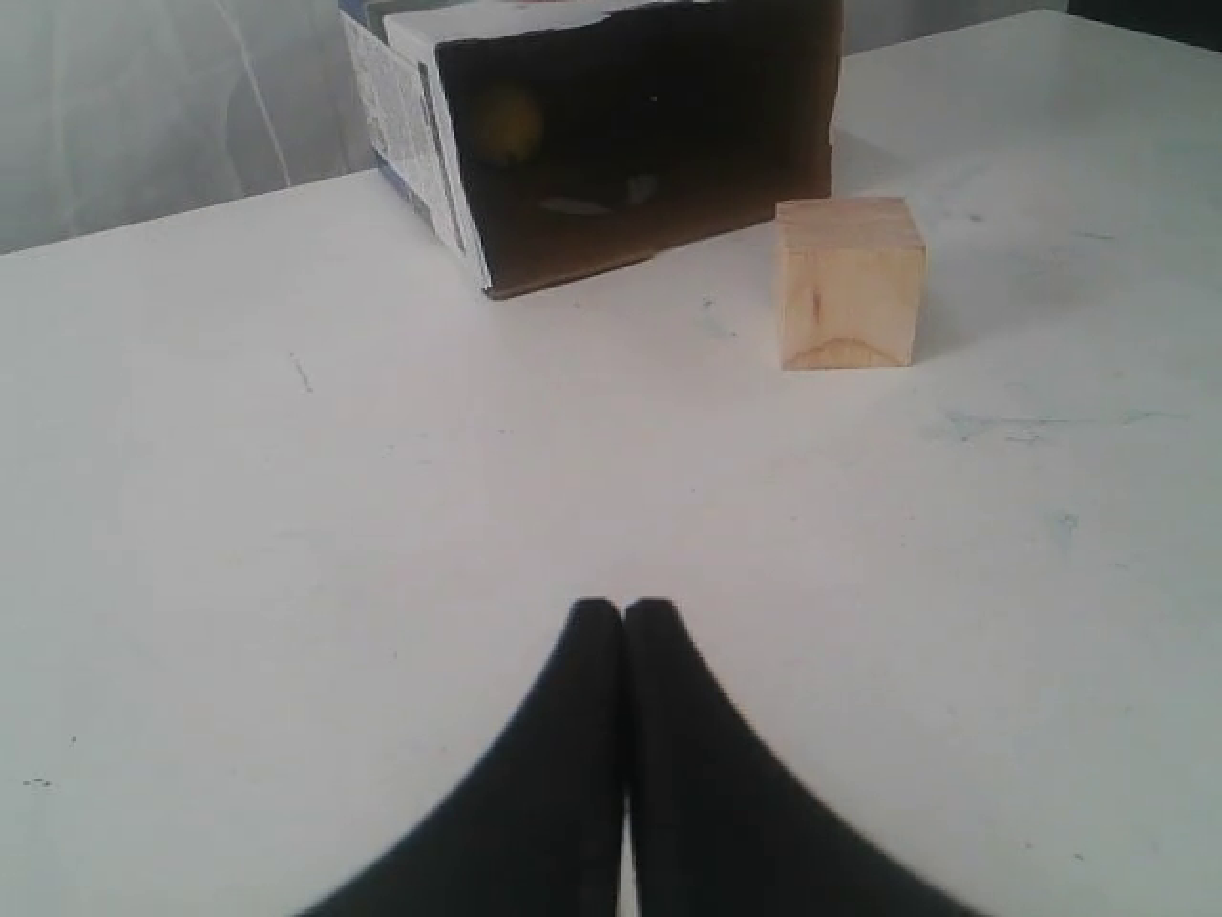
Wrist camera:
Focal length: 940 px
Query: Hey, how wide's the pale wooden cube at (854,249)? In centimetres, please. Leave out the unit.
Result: 6.4
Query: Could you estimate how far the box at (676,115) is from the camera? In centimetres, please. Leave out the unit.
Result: 53.2
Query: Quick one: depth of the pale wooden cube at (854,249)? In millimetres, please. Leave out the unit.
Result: 412
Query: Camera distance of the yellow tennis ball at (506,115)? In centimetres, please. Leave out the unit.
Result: 47.3
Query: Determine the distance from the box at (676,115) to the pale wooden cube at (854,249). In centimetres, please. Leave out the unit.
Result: 16.9
